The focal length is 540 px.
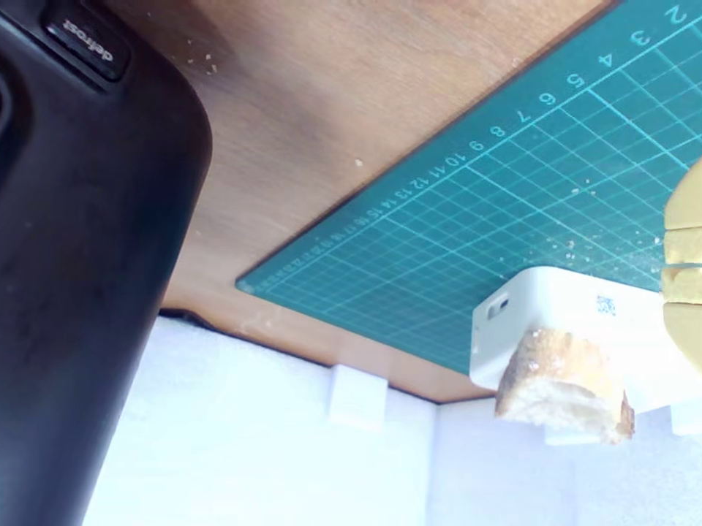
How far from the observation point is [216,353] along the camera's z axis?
61.3cm

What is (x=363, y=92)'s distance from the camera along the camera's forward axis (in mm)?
271

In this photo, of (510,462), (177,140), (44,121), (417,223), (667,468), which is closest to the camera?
(44,121)

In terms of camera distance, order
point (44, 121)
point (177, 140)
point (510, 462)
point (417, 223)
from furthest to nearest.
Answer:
point (510, 462)
point (417, 223)
point (177, 140)
point (44, 121)

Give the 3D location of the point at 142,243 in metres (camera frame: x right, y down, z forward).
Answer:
(-0.079, -0.007, 0.207)

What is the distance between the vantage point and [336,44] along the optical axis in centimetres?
24.9

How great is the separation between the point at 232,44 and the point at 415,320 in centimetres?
31.8

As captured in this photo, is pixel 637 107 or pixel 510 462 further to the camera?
pixel 510 462

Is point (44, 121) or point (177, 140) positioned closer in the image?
point (44, 121)

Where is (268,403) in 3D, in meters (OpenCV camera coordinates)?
(-0.096, 0.163, 0.623)

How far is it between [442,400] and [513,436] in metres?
0.129

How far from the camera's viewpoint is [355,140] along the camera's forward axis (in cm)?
30.4

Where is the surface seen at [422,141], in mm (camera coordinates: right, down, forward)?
(39, -66, 295)

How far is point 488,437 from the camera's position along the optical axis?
2.168ft

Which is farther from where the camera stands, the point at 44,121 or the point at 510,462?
the point at 510,462

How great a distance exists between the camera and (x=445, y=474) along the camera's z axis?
0.693m

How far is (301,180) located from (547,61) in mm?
164

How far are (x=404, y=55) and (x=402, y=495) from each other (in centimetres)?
58.1

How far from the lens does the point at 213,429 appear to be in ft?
1.915

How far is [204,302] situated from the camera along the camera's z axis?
56.3 cm

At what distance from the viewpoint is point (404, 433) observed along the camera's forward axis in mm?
710

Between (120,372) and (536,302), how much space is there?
0.273 metres

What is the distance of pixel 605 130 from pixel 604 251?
11.5 cm
